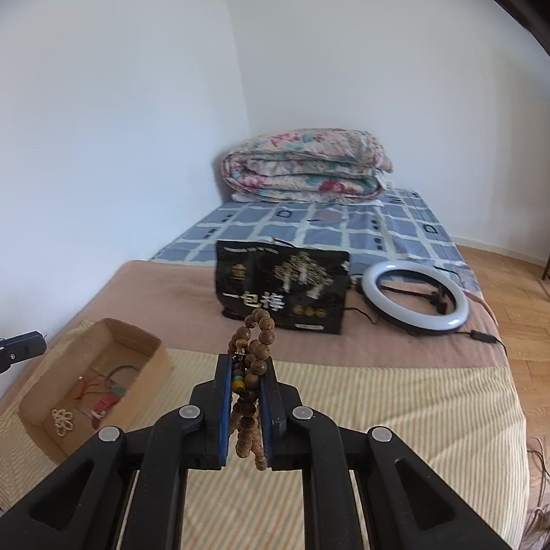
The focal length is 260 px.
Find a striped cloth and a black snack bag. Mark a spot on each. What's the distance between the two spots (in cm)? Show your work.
Striped cloth: at (239, 499), depth ≈ 23.7 cm
Black snack bag: at (300, 285), depth ≈ 42.6 cm
Offset in the image plane ≈ 27.6 cm
Depth offset = 42.6 − 23.7 = 18.9 cm
Total distance = √(offset in the image plane² + depth offset²) = √(27.6² + 18.9²) = 33.5 cm
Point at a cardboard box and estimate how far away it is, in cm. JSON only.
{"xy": [110, 344], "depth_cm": 47.1}
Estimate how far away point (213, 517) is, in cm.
21.9
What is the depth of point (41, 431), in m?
0.296
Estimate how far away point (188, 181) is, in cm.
97.3
